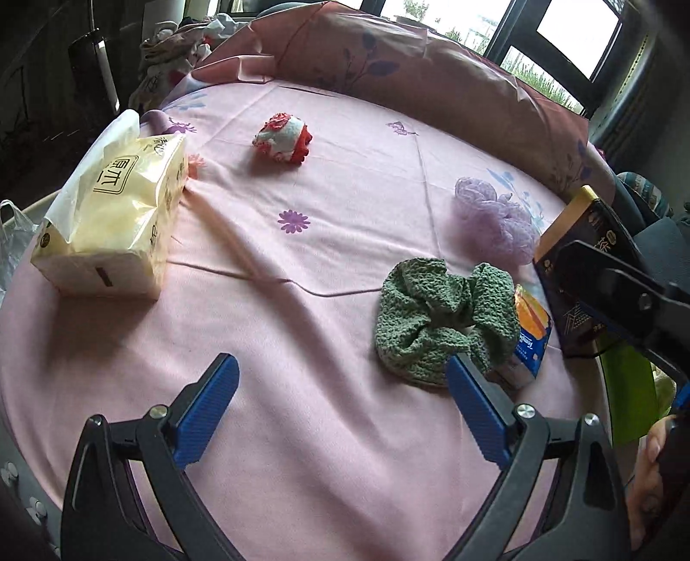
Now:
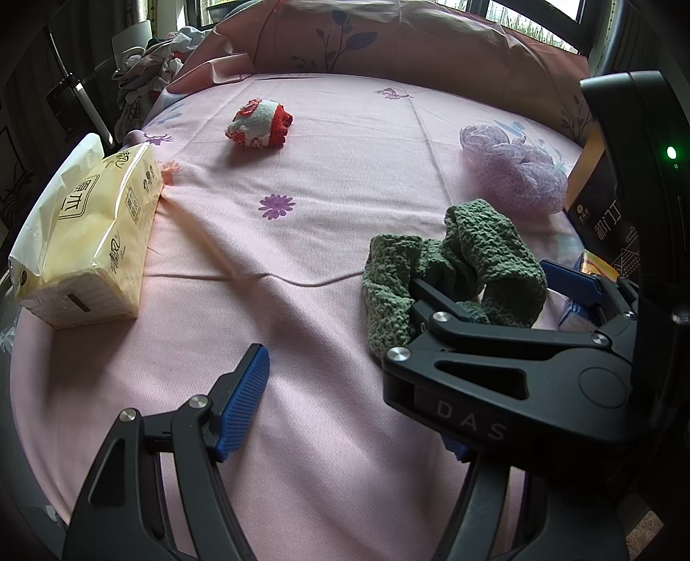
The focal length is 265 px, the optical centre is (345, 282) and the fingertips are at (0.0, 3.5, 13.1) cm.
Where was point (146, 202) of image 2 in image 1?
[176, 192]
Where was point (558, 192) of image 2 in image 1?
[529, 248]
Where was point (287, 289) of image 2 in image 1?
[303, 295]
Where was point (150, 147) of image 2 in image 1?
[184, 139]
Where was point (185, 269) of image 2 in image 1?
[208, 263]
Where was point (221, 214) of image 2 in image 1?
[245, 219]
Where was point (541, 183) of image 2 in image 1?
[517, 238]
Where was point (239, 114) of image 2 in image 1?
[269, 126]
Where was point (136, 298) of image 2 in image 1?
[161, 282]
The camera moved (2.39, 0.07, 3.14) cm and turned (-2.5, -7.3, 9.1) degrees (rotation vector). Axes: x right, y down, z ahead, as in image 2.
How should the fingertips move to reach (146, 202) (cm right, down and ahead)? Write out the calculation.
Same point in image 1: (176, 192)
Lens distortion: too large to triangulate
Estimated depth: about 13.8 cm
Right of the camera: about -13.7 cm
Down from the camera: about -5.5 cm
From the fingertips = (right, down, depth) - fingertips = (-13.7, -5.5, 13.8) - (0.0, 3.5, 13.1) = (-13.7, -9.0, 0.7) cm
If I closed now, would that point be between the fingertips? no
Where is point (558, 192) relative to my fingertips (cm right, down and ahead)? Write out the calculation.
Same point in image 1: (529, 248)
Lens distortion: too large to triangulate
Estimated depth: about 15.5 cm
Right of the camera: about 17.4 cm
Down from the camera: about -7.4 cm
From the fingertips = (right, down, depth) - fingertips = (17.4, -7.4, 15.5) - (0.0, 3.5, 13.1) = (17.4, -10.9, 2.4) cm
If I closed now, would that point be between the fingertips? no
